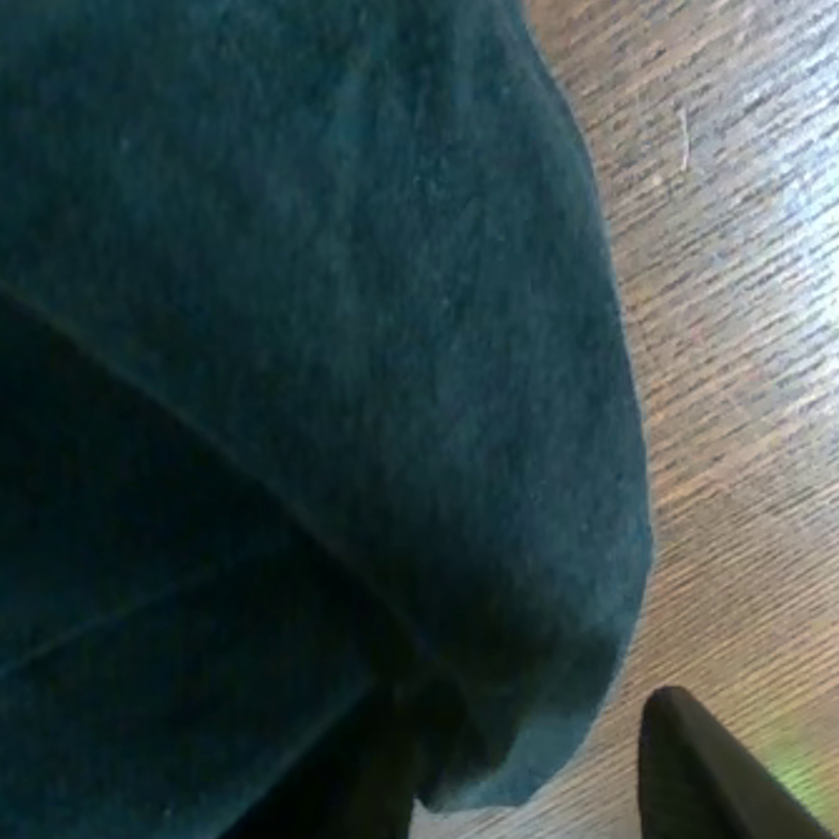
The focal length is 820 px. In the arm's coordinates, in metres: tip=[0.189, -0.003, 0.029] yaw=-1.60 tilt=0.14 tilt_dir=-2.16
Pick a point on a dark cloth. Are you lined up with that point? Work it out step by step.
Dark cloth: at (189, 477)
Spot straight below the gripper: (494, 522)
Error right in the image: about -0.041 m
Error up in the image: about 0.020 m
Image right, in the arm's axes = (cos(yaw), sin(yaw)) = (cos(-1.60), sin(-1.60)) = (-0.029, -1.000)
Image up, in the arm's axes = (-sin(yaw), cos(yaw)) = (1.000, -0.029)
Move = error right * image right + error up * image up = -0.041 * (-0.029, -1.000) + 0.020 * (1.000, -0.029) = (0.021, 0.040) m
New position = tip + move = (0.189, -0.003) + (0.021, 0.040) = (0.210, 0.037) m
Distance to move = sqrt(0.021^2 + 0.040^2) = 0.045 m
Lined up (within 0.02 m)? 0.045 >= 0.02, so no
